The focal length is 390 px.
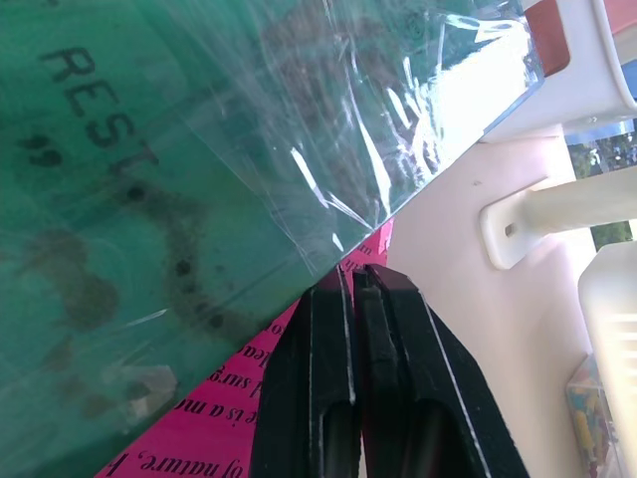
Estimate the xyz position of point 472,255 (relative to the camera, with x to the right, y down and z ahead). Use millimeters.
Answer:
(101, 11, 248)

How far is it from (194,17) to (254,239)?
41 millimetres

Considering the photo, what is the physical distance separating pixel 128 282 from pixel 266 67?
4.8 cm

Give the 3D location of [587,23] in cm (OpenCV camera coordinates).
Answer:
(13.9, -10.9, 19.7)

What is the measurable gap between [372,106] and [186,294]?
0.06m

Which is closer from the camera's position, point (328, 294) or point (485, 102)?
point (328, 294)

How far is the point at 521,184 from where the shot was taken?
319 mm

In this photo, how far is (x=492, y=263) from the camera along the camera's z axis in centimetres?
26.3

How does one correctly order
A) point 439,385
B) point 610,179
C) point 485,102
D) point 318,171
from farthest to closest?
point 610,179 → point 485,102 → point 318,171 → point 439,385

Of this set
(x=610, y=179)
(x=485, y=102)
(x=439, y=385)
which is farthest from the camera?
(x=610, y=179)

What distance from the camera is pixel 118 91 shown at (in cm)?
6.2

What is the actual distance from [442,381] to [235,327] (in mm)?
35

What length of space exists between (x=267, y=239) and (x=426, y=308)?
0.03 metres

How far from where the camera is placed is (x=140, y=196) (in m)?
0.06

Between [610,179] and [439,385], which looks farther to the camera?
[610,179]

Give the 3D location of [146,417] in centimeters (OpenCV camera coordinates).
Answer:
(-2.6, 2.8, 6.1)

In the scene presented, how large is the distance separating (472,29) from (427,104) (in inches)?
1.43

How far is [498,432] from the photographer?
0.06 m

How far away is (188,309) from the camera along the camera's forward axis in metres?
0.06

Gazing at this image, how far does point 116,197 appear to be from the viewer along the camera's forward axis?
0.06m

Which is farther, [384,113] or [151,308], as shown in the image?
[384,113]

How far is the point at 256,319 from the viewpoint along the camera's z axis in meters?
0.07

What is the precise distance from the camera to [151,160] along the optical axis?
0.06m
